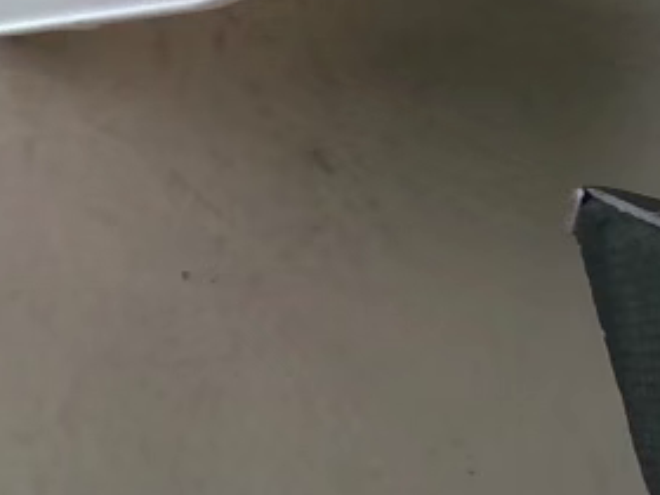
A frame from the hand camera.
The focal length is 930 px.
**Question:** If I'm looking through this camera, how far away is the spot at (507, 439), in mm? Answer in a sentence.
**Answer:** It's roughly 201mm from the lens.

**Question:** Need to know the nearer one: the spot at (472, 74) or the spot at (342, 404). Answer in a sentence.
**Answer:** Pretty sure it's the spot at (342, 404).

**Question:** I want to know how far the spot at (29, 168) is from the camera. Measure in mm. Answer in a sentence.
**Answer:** The depth is 191mm.

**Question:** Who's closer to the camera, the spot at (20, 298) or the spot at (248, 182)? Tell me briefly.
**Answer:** Closer: the spot at (20, 298)

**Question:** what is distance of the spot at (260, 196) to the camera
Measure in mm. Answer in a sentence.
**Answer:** I'd say 211mm.

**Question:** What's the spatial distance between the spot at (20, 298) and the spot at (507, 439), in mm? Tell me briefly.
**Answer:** Around 103mm.

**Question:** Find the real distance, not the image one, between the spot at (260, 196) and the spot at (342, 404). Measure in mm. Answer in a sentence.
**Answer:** I'd say 51mm.

